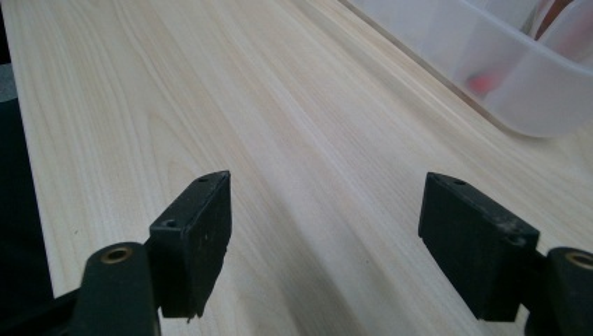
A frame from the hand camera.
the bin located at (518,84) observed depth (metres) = 0.135
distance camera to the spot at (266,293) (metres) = 0.129
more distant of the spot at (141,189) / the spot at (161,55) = spot at (161,55)
